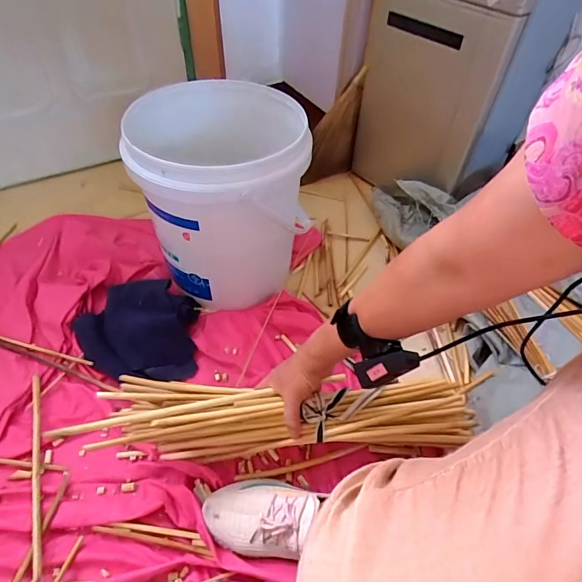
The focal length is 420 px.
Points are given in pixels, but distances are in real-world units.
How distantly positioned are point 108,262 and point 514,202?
2.585 ft

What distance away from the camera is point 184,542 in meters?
0.536

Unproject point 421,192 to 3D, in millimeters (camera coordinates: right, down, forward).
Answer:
(272, -207, 869)

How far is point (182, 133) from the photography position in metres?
0.767

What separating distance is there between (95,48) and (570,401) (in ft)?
3.463

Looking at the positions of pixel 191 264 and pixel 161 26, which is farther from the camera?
pixel 161 26

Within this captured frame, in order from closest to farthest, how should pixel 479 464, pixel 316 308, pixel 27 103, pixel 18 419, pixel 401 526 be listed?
pixel 401 526 < pixel 479 464 < pixel 18 419 < pixel 316 308 < pixel 27 103

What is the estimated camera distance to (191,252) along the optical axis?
676 millimetres

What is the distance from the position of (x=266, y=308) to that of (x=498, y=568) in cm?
63.6

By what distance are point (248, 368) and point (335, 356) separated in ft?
0.758

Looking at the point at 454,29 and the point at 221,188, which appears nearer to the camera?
the point at 221,188

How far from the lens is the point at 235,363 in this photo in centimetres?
71.5

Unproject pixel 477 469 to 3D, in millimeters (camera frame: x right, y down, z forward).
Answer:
(89, 85, 198)

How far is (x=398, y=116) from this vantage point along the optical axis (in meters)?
0.929

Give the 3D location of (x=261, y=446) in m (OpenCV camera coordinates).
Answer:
(-0.040, 0.209, 0.561)

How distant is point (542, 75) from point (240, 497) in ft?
3.123

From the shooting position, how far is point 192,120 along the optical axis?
2.455 ft

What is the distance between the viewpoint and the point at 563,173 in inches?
8.03

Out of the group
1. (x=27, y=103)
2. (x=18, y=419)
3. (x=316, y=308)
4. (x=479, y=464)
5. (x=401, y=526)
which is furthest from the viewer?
(x=27, y=103)

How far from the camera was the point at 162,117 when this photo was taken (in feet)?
2.418

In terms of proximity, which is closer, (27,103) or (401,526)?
(401,526)

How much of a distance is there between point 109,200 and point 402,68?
2.425 feet

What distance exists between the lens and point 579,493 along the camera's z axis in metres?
0.185
